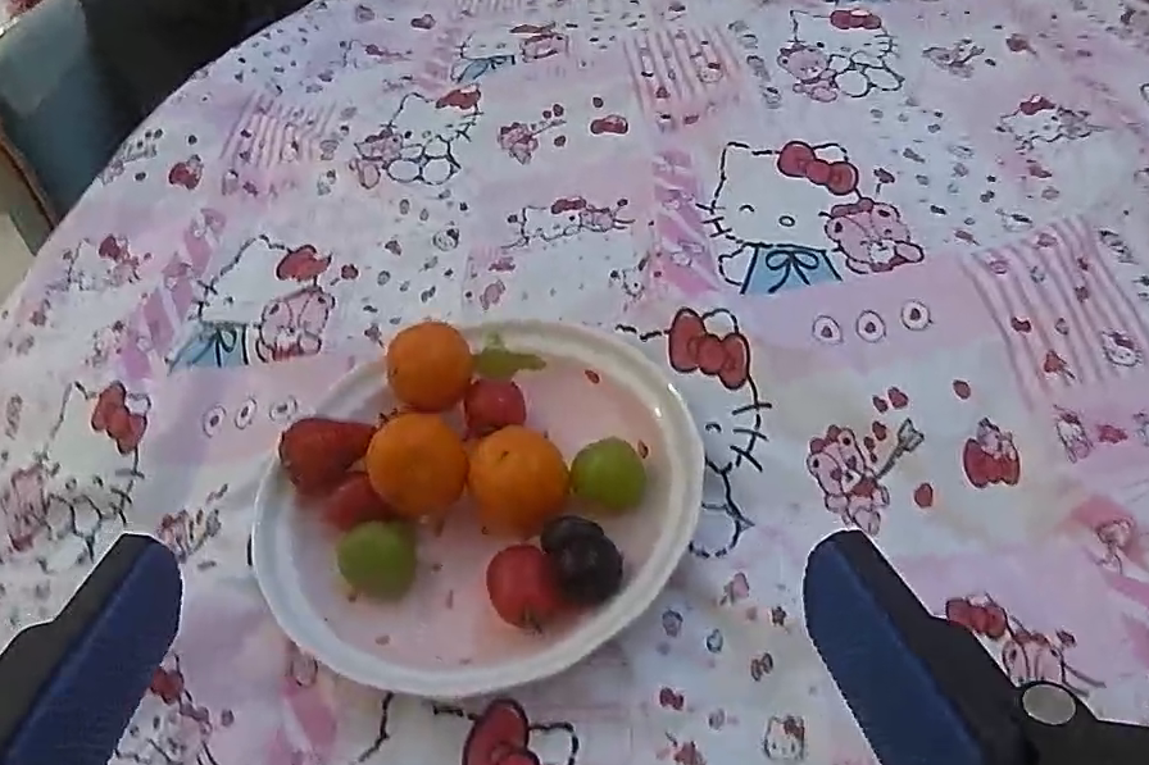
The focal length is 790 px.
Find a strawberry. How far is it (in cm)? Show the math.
Position in the image: (319, 447)
Edge pixels: (290, 478), (347, 421)
Span in the image = √((347 − 290)² + (478 − 421)²) = 81 px
Real span ≈ 3.7 cm
Distance from the camera = focal length × real span ÷ span in the image = 790 × 3.7 ÷ 81 = 36.1 cm
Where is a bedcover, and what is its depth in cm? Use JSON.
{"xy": [1011, 245], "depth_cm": 33.7}
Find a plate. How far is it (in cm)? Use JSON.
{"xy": [434, 643], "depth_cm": 30.0}
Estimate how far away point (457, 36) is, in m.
0.747
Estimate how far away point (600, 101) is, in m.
0.565
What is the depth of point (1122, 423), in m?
0.250
